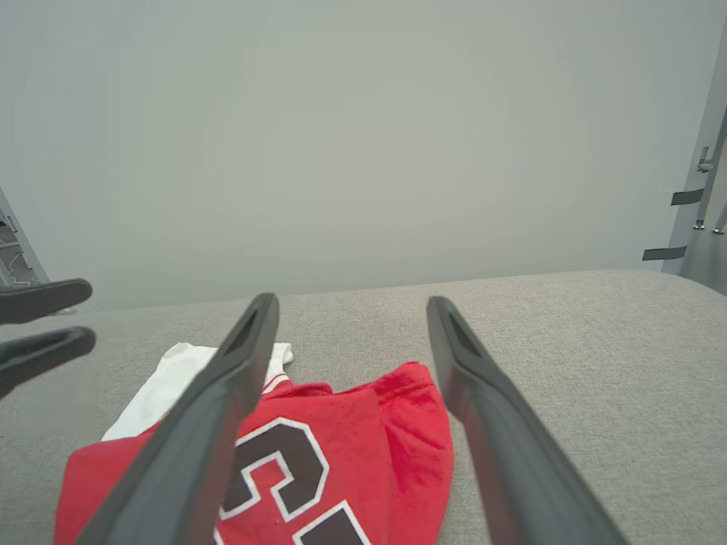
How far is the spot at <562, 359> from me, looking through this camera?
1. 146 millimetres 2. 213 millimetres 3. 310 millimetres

3

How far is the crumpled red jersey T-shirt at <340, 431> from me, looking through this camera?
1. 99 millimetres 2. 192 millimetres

2

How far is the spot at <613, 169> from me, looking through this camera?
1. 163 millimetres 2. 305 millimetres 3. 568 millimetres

3

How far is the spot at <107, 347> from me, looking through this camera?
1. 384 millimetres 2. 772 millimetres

1

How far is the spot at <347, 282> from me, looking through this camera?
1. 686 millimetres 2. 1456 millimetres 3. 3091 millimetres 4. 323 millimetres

1

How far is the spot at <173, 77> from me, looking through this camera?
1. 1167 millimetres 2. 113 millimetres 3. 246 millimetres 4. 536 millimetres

4

